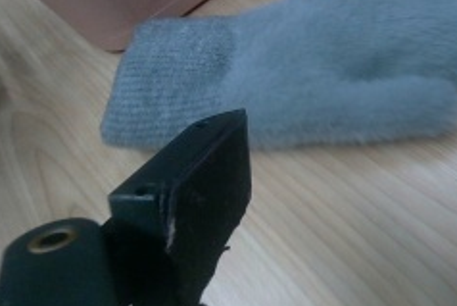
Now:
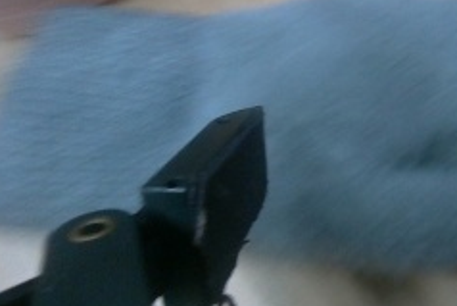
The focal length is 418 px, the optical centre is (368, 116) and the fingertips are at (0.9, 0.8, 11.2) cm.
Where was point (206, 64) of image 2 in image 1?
[233, 39]
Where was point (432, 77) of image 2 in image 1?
[371, 23]
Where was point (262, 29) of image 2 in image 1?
[270, 16]
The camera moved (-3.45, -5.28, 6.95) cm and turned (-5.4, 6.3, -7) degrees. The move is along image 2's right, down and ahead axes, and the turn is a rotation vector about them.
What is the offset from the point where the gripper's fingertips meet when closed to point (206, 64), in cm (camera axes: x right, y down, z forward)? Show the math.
Match in image 1: (233, 39)
Lens distortion: small
Without the rotation = (233, 39) rotated by (5.4, -6.3, 7) degrees = (190, -27)
Shift in y = -27 − 64 = -91 px
Pixels from centre = -27 − 116 = -143 px
Depth = (focal length × move down − pixels from centre × move ahead) / shift = (418 × (-5.28) − (-143) × 6.95) / (-91) = (-2207.04 − (-993.85)) / (-91) = -1213.19 / (-91) = 13.3 cm
Right of the camera = (x − centre x) × depth / focal length = (206 − 368) × 13.3 / 418 = -5.2 cm
Down from the camera = (y − centre y) × depth / focal length = (64 − 116) × 13.3 / 418 = -1.7 cm
From the fingertips = (right, down, depth) − fingertips = (-5.2, -1.7, 13.3) − (0.9, 0.8, 11.2) = (-6.1, -2.5, 2.1) cm
Would closing now pinch that exact spot? no
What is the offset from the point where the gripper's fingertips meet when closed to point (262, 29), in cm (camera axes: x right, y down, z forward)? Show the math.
Match in image 1: (270, 16)
Lens distortion: small
Without the rotation = (270, 16) rotated by (5.4, -6.3, 7) degrees = (233, -46)
Shift in y = -46 − 29 = -75 px
Pixels from centre = -46 − 116 = -162 px
Depth = (focal length × move down − pixels from centre × move ahead) / shift = (418 × (-5.28) − (-162) × 6.95) / (-75) = (-2207.04 − (-1125.9)) / (-75) = -1081.14 / (-75) = 14.4 cm
Right of the camera = (x − centre x) × depth / focal length = (262 − 368) × 14.4 / 418 = -3.7 cm
Down from the camera = (y − centre y) × depth / focal length = (29 − 116) × 14.4 / 418 = -3.0 cm
From the fingertips = (right, down, depth) − fingertips = (-3.7, -3.0, 14.4) − (0.9, 0.8, 11.2) = (-4.6, -3.8, 3.2) cm
Would closing now pinch that exact spot? no
